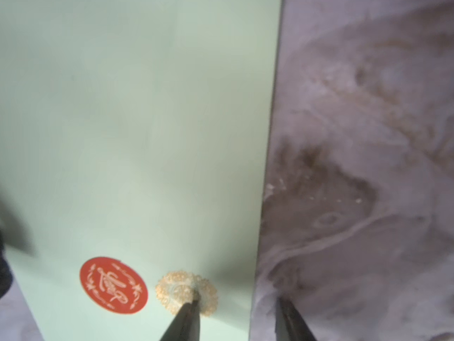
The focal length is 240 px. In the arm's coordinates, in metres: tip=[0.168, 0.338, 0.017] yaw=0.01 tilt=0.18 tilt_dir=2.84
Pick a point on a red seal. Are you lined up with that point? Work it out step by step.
Red seal: at (114, 284)
Going straight down, the gripper lands at: (239, 310)
Gap right in the picture ~ -0.054 m
Gap up in the picture ~ 0.006 m
Picture right, in the arm's axes = (cos(yaw), sin(yaw)) = (cos(0.01), sin(0.01)) = (1.000, 0.010)
Picture up, in the arm's axes = (-sin(yaw), cos(yaw)) = (-0.010, 1.000)
Move = gap right * picture right + gap up * picture up = -0.054 * (1.000, 0.010) + 0.006 * (-0.010, 1.000) = (-0.054, 0.005) m
New position = tip + move = (0.168, 0.338) + (-0.054, 0.005) = (0.114, 0.343) m
Length of the move = sqrt((-0.054)**2 + 0.005**2) = 0.054 m
Lined up (within 0.02 m)? 0.054 >= 0.02, so no
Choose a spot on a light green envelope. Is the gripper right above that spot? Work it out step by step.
Light green envelope: at (100, 77)
Going straight down, the gripper lands at: (239, 310)
Gap right in the picture ~ -0.040 m
Gap up in the picture ~ 0.082 m
Picture right, in the arm's axes = (cos(yaw), sin(yaw)) = (cos(0.01), sin(0.01)) = (1.000, 0.010)
Picture up, in the arm's axes = (-sin(yaw), cos(yaw)) = (-0.010, 1.000)
Move = gap right * picture right + gap up * picture up = -0.040 * (1.000, 0.010) + 0.082 * (-0.010, 1.000) = (-0.041, 0.082) m
New position = tip + move = (0.168, 0.338) + (-0.041, 0.082) = (0.127, 0.420) m
Length of the move = sqrt((-0.041)**2 + 0.082**2) = 0.092 m
Lined up (within 0.02 m)? 0.092 >= 0.02, so no
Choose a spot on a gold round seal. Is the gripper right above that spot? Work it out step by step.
Gold round seal: at (180, 286)
Going straight down, the gripper lands at: (239, 310)
Gap right in the picture ~ -0.024 m
Gap up in the picture ~ 0.008 m
Picture right, in the arm's axes = (cos(yaw), sin(yaw)) = (cos(0.01), sin(0.01)) = (1.000, 0.010)
Picture up, in the arm's axes = (-sin(yaw), cos(yaw)) = (-0.010, 1.000)
Move = gap right * picture right + gap up * picture up = -0.024 * (1.000, 0.010) + 0.008 * (-0.010, 1.000) = (-0.024, 0.008) m
New position = tip + move = (0.168, 0.338) + (-0.024, 0.008) = (0.144, 0.346) m
Length of the move = sqrt((-0.024)**2 + 0.008**2) = 0.025 m
Lined up (within 0.02 m)? 0.025 >= 0.02, so no
